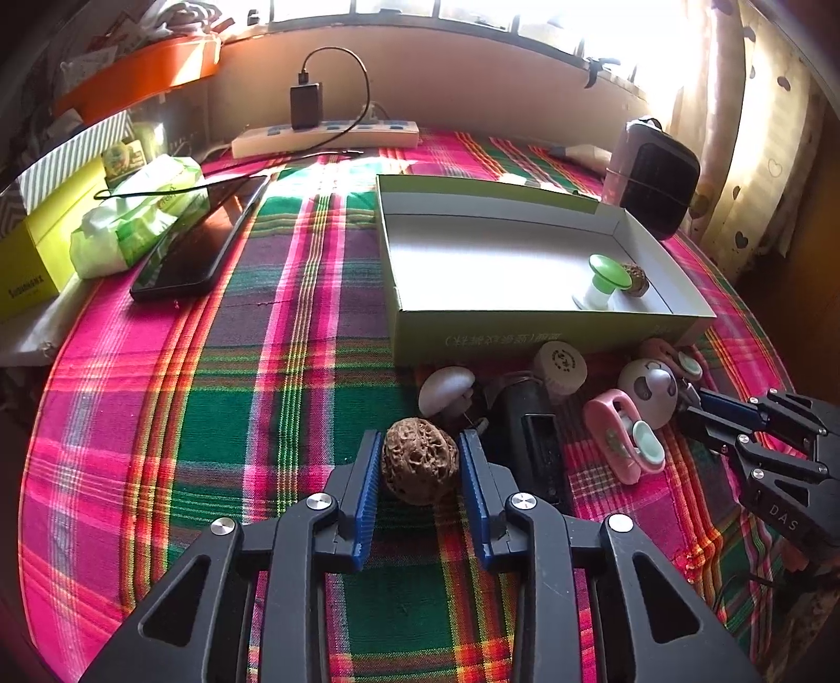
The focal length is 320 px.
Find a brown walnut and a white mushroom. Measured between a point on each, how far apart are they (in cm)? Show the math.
Brown walnut: pixel (418, 466), depth ≈ 9.8 cm
White mushroom: pixel (445, 392), depth ≈ 12.2 cm
Gap across the image ≈ 2.3 cm
Depth gap = 12.2 − 9.8 = 2.4 cm
Total distance = √(gap across the image² + depth gap²) = √(2.3² + 2.4²) = 3.3 cm
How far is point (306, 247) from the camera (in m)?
0.205
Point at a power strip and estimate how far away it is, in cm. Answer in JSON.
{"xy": [324, 136], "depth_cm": 33.0}
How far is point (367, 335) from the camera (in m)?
0.161
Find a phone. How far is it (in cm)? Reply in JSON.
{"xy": [201, 247], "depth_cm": 18.6}
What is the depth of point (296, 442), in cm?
12.5
